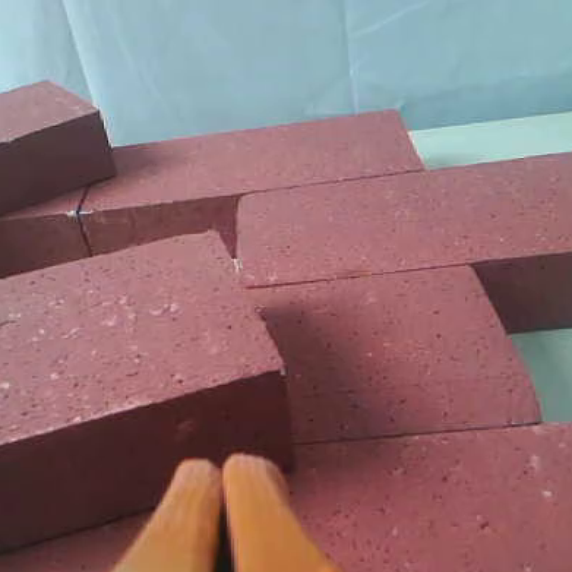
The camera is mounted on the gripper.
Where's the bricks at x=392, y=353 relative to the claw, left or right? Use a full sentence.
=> In this image, the bricks at x=392, y=353 sits on the gripper's right.
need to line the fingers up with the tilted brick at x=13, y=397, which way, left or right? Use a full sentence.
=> To reach the tilted brick at x=13, y=397, the hand has to go left.
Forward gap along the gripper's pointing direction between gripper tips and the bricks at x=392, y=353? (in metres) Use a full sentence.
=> The along-axis distance from the fingertips to the bricks at x=392, y=353 works out to 0.203 metres.
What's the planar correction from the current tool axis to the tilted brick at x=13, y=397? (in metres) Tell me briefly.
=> Shift 0.076 metres to the left and 0.046 metres down.
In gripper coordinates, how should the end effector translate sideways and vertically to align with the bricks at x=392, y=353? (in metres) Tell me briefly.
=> You'd move 0.078 metres to the right and 0.058 metres down.
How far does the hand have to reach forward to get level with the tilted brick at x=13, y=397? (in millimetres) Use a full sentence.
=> Projected onto the approach axis, the distance from the fingertips to the tilted brick at x=13, y=397 comes to 136 millimetres.
